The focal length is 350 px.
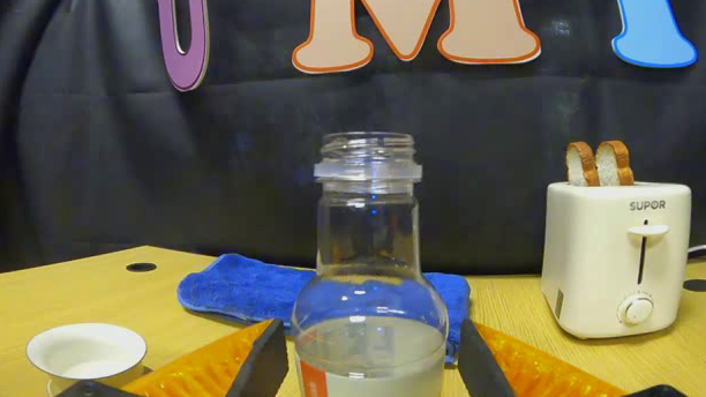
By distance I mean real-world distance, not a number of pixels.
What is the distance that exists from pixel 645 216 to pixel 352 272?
0.345m

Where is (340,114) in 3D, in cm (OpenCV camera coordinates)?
(-2.4, -17.1, 61.8)

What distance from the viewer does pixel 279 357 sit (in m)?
0.133

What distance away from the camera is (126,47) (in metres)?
0.653

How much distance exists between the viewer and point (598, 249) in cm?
31.0

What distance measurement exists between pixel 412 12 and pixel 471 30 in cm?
11.3

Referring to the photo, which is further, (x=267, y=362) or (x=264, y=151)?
(x=264, y=151)

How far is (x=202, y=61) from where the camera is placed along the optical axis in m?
0.643

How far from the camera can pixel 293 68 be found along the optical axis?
62.1 cm

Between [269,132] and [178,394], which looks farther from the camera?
[269,132]

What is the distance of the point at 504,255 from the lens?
0.593 meters

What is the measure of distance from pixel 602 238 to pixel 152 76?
933 mm

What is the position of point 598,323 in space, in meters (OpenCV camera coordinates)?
(0.279, 0.171, 0.301)

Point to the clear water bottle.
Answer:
(368,322)

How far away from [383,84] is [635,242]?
1.603ft

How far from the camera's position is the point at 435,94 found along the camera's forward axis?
1.849 feet

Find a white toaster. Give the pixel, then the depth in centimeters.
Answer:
[616,259], 29.4 centimeters

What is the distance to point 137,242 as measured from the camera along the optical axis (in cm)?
77.9

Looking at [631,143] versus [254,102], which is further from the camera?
[254,102]
